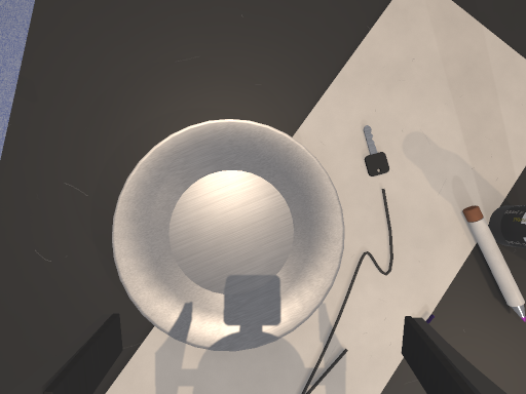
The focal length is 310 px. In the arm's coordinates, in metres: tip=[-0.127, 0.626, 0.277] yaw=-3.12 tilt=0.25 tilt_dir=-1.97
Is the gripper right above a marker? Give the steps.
Marker: at (495, 260)
Spot straight below the gripper: (244, 252)
Error right in the image ≈ 0.261 m
Error up in the image ≈ -0.010 m
Image right, in the arm's axes = (cos(yaw), sin(yaw)) = (cos(-3.12), sin(-3.12)) = (-1.000, -0.022)
Image up, in the arm's axes = (-sin(yaw), cos(yaw)) = (0.022, -1.000)
Move = error right × image right + error up × image up = 0.261 × (-1.000, -0.022) + (-0.010) × (0.022, -1.000) = (-0.261, 0.004) m
Target = tip + move = (-0.127, 0.626) + (-0.261, 0.004) = (-0.388, 0.630) m
Distance to move = √((-0.261)² + 0.004²) = 0.261 m
Lined up (within 0.02 m)? 0.261 ≥ 0.02, so no
